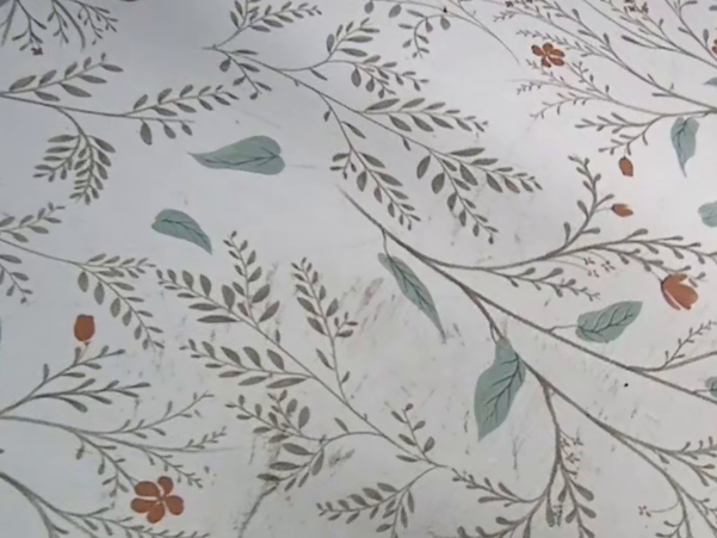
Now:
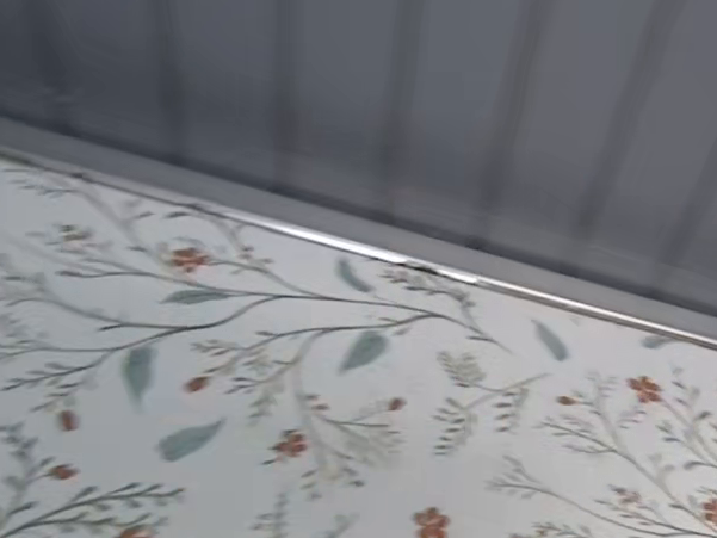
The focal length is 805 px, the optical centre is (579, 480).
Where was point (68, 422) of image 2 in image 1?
[626, 169]
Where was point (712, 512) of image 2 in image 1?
out of view
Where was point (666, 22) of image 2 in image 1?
out of view
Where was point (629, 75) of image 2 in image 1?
out of view
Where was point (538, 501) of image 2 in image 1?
out of view
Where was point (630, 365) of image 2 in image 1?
out of view
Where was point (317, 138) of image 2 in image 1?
out of view
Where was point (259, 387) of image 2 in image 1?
out of view
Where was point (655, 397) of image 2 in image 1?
out of view
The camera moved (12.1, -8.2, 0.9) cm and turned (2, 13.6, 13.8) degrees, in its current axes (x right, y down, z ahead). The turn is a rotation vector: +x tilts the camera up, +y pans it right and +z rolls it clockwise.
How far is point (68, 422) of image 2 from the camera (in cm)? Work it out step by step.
In image 1: (626, 169)
Lens distortion: small, but non-square pixels can throw off triangulation
Estimated depth ≈ 33.3 cm
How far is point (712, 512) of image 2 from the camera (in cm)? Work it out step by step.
In image 1: out of view, so can't triangulate
Estimated depth ≈ 41.4 cm
